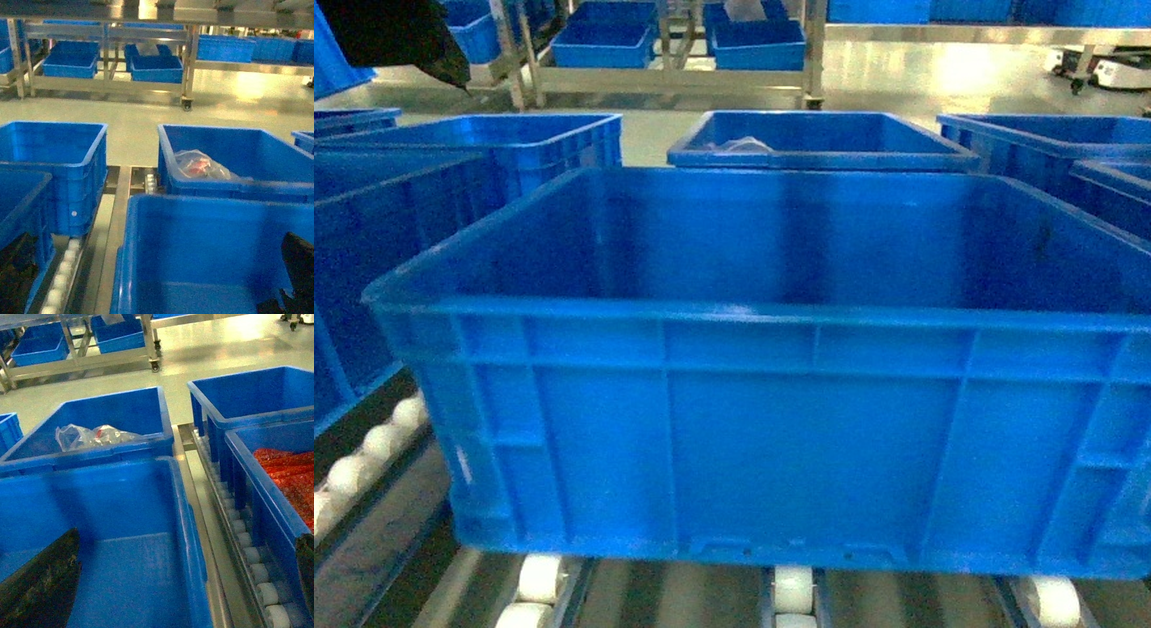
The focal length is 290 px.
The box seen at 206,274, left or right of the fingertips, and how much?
Right by 11.2 cm
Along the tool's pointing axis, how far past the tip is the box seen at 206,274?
~25.6 cm
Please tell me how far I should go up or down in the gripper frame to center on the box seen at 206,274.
Down by 30.9 cm
